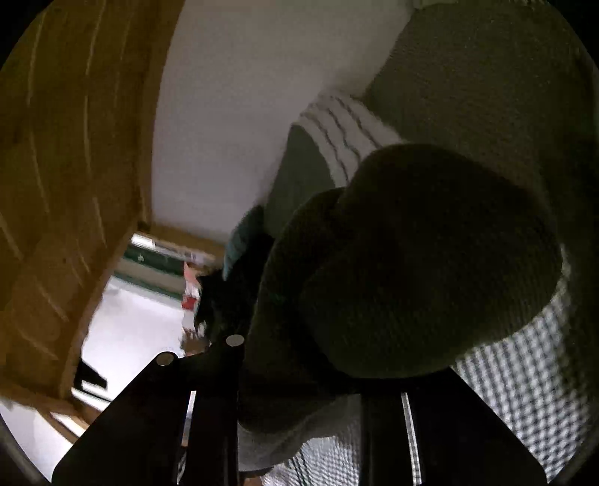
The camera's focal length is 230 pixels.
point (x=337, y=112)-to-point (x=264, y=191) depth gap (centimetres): 46.8
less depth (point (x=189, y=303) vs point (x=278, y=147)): point (x=278, y=147)
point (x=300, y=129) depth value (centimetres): 74.8
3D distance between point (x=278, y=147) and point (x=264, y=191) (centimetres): 23.8
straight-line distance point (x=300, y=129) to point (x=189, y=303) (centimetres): 166.4
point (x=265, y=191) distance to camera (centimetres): 105.7
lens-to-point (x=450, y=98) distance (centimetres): 31.3
